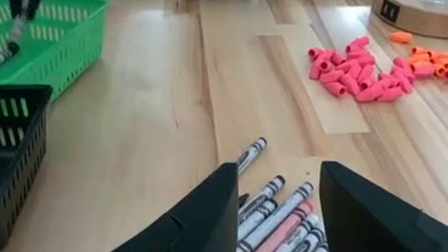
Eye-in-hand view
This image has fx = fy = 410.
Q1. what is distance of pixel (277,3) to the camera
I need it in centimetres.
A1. Roughly 54.4 centimetres.

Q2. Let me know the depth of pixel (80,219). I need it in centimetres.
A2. Roughly 26.7 centimetres.

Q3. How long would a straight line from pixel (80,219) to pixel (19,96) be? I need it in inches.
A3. Roughly 3.8 inches.

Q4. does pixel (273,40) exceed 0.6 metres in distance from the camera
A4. Nope.

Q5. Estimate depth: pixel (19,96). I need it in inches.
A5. Roughly 11.3 inches.

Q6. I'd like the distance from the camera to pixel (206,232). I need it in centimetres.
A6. Roughly 6.8 centimetres.

